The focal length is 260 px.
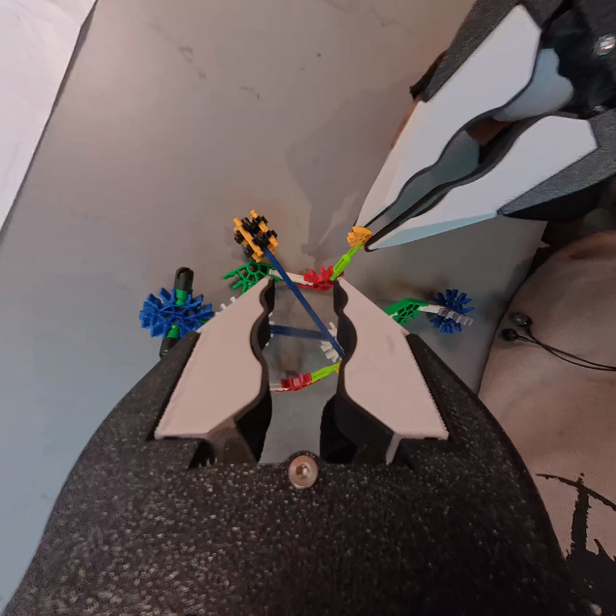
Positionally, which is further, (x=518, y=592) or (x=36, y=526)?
(x=36, y=526)

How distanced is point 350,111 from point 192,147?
0.115 metres

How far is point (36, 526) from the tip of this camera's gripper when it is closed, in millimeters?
216

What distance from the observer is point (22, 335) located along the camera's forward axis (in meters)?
0.140

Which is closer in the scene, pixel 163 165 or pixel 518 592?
pixel 518 592

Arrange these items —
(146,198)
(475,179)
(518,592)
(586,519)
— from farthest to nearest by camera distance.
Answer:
1. (586,519)
2. (146,198)
3. (475,179)
4. (518,592)

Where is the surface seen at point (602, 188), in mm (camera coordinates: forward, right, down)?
(269, 306, -124)

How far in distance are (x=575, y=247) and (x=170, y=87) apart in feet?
1.231

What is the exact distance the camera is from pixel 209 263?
168 mm

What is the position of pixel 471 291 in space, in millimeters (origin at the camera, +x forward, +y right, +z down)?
(256, 162, -16)

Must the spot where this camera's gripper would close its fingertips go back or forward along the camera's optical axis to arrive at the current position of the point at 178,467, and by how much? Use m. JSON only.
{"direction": "back", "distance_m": 0.097}

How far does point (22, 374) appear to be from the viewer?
142 millimetres

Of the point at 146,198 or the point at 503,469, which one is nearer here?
the point at 503,469

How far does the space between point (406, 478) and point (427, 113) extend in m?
0.144

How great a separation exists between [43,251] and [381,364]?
18.1cm

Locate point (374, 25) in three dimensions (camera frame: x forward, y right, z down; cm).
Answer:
(18.4, 4.7, -20.2)

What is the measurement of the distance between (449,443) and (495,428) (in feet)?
0.045

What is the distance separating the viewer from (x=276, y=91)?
0.168 metres

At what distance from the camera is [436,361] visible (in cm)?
8.4

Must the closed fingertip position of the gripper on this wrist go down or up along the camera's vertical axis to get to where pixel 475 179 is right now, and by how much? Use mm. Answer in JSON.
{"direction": "up", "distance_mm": 48}

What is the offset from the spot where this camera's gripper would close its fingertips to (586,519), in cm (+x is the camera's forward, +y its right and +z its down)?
(3.4, 20.1, 16.7)

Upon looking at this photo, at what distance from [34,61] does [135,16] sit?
0.055 m

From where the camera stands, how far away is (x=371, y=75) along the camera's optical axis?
18.9cm

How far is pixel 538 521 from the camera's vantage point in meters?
0.049

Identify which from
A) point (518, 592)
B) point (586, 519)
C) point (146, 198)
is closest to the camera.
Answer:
point (518, 592)

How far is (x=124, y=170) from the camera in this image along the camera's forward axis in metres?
0.146

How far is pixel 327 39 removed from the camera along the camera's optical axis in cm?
17.4
